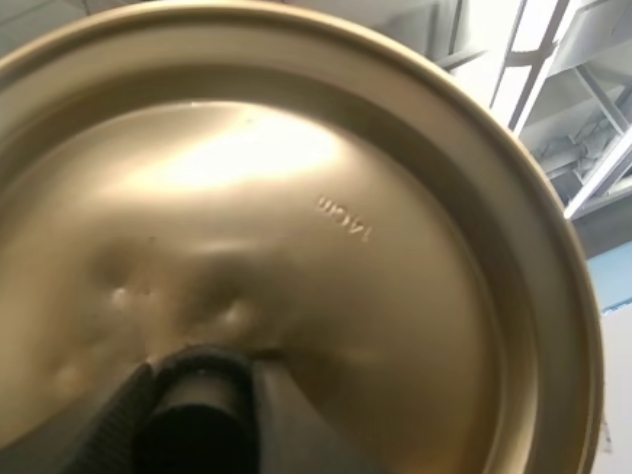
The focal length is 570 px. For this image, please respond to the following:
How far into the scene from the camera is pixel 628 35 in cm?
254.0

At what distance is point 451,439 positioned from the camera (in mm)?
137

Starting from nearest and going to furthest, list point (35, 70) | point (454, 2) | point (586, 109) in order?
point (35, 70), point (454, 2), point (586, 109)

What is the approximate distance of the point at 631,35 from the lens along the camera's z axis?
2551 millimetres

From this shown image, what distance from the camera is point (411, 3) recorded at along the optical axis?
1.911 meters

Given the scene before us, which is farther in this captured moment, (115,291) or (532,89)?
(532,89)

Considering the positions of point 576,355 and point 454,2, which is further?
point 454,2

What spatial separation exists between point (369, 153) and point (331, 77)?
1.9 cm

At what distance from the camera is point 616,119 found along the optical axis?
13.830ft

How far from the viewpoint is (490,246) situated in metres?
0.133

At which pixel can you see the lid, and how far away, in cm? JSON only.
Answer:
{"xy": [234, 202], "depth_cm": 13.2}

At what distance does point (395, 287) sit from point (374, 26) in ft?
6.347

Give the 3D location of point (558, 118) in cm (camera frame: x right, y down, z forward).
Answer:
(180.5, -88.2, 439.4)

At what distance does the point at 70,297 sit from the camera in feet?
0.432

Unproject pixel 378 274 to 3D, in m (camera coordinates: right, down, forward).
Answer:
(0.014, 0.009, 0.134)

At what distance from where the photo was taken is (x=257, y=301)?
133 mm

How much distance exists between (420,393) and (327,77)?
0.250 feet

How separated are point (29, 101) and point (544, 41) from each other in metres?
2.217
